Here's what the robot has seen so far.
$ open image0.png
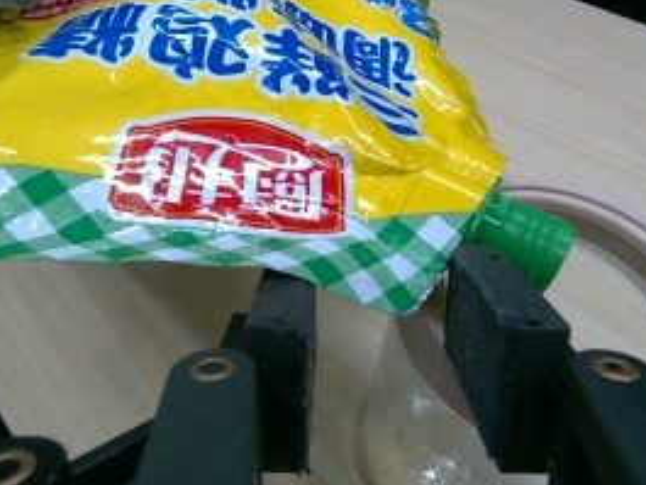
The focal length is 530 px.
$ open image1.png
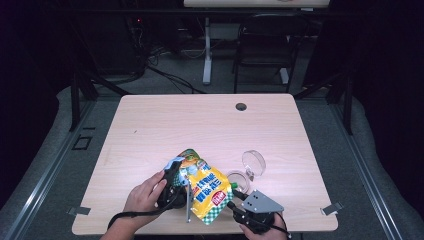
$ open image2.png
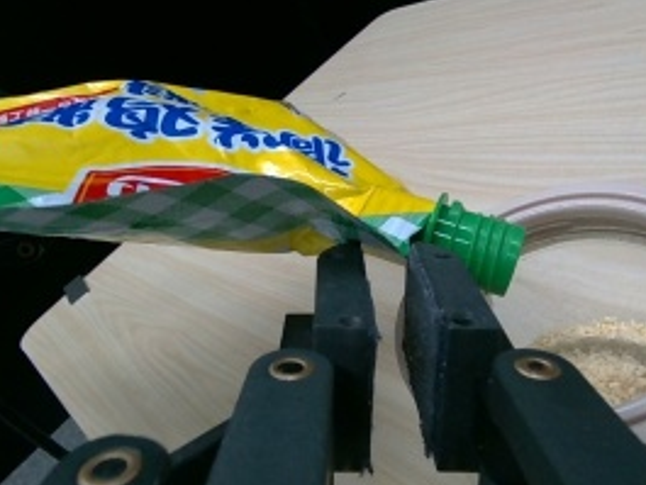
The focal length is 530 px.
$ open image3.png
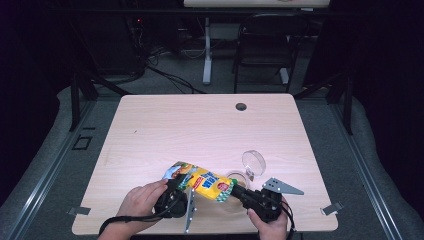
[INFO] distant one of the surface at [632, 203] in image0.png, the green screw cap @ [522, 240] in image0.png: surface at [632, 203] in image0.png
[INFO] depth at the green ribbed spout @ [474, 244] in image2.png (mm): 107
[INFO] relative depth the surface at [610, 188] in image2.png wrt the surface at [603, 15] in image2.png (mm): -279
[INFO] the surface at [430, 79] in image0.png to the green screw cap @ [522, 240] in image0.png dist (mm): 47
